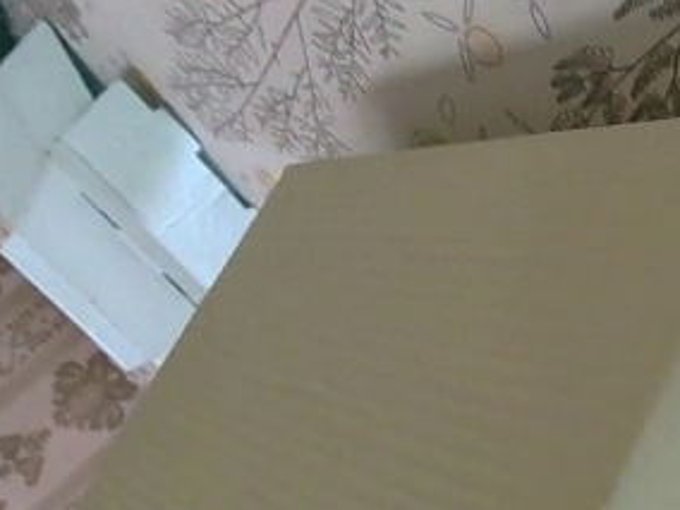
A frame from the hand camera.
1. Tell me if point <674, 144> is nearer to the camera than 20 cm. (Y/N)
Y
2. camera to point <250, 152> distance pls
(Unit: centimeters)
approximately 31.0 cm
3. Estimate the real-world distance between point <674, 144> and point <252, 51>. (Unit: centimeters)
approximately 16.4 cm
